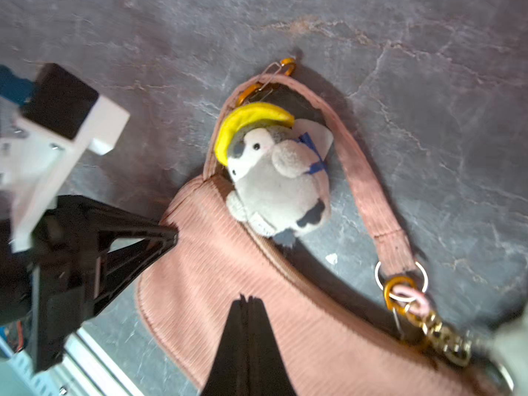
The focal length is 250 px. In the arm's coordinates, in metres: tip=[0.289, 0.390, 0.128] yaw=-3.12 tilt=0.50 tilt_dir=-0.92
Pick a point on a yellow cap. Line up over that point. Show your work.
Yellow cap: at (255, 113)
Going straight down, the gripper lands at: (288, 228)
Gap right in the picture ≈ -0.016 m
Gap up in the picture ≈ 0.080 m
Picture right, in the arm's axes = (cos(yaw), sin(yaw)) = (cos(-3.12), sin(-3.12)) = (-1.000, -0.022)
Picture up, in the arm's axes = (-sin(yaw), cos(yaw)) = (0.022, -1.000)
Move = gap right × picture right + gap up × picture up = -0.016 × (-1.000, -0.022) + 0.080 × (0.022, -1.000) = (0.018, -0.080) m
New position = tip + move = (0.289, 0.390) + (0.018, -0.080) = (0.307, 0.310) m
Length of the move = √(0.018² + (-0.080)²) = 0.082 m
Lined up before moving (within 0.02 m)? 0.082 ≥ 0.02, so no
